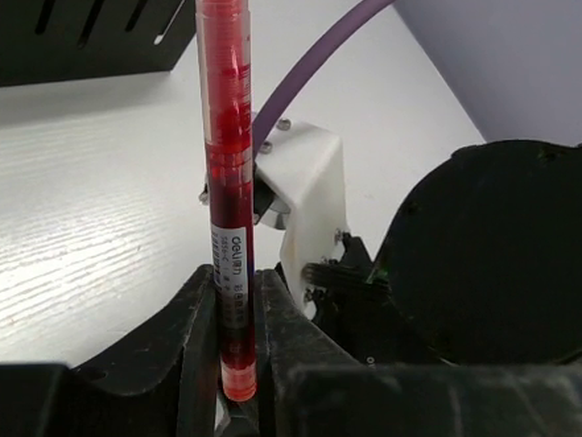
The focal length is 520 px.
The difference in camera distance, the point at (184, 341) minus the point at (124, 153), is -26.3 centimeters.
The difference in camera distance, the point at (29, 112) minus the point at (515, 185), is 20.0 centimeters.
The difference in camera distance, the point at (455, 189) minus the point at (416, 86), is -52.4 centimeters.
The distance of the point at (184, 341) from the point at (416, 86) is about 62.3 centimeters.
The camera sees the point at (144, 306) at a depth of 31.0 centimeters.
